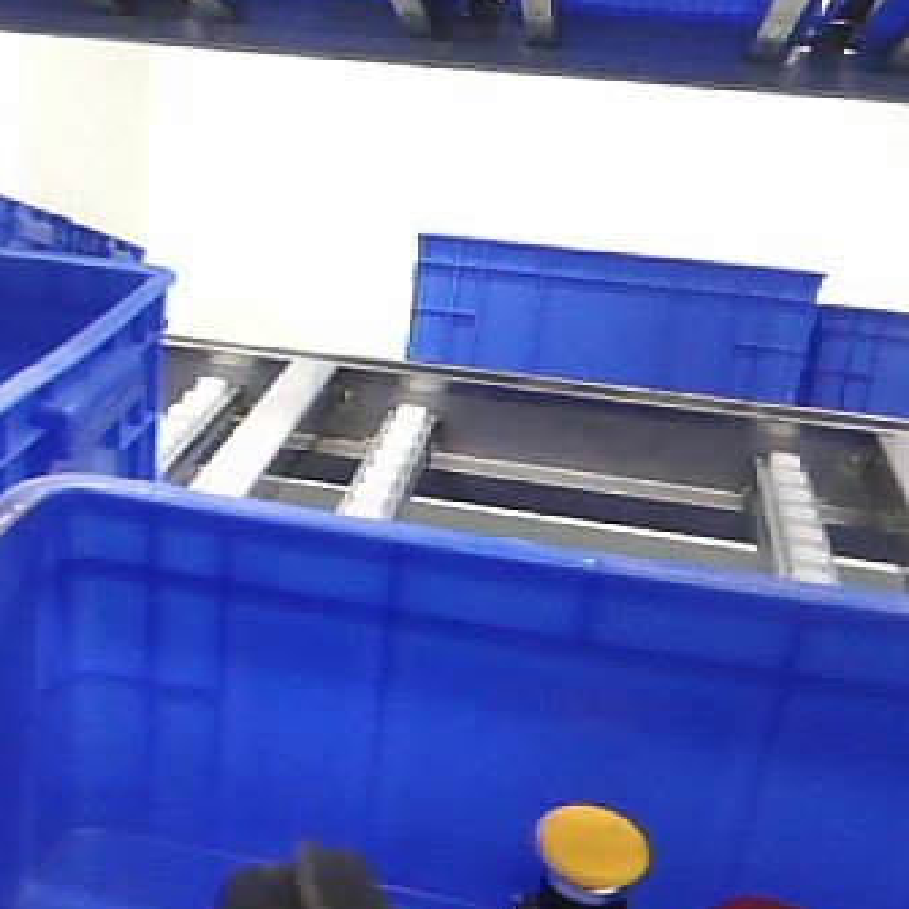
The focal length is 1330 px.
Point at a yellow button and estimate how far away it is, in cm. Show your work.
Pixel: (590, 842)
Endpoints: (538, 846), (647, 846)
Apparent size = 647 − 538 = 109 px
Physical size ≈ 3.4 cm
Distance from the camera = focal length × physical size ÷ apparent size = 1330 × 3.4 ÷ 109 = 41.5 cm
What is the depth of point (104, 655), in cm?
49.2
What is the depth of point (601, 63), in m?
1.359
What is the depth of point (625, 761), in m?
0.458
